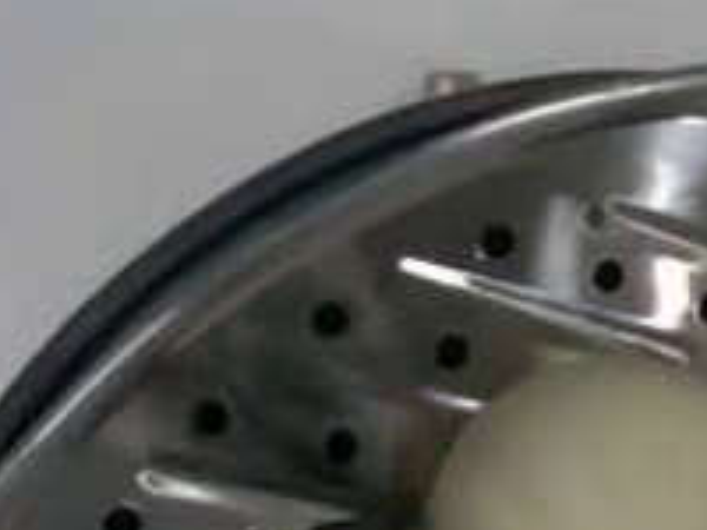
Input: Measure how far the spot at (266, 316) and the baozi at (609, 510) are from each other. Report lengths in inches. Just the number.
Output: 3.0
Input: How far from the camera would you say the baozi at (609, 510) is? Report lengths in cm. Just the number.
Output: 22.1
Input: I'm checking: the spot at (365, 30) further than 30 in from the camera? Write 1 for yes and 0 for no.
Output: 0
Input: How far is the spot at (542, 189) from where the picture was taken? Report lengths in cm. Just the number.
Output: 22.8
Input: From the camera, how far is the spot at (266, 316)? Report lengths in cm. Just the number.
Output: 22.2
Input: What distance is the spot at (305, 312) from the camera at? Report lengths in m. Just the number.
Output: 0.224
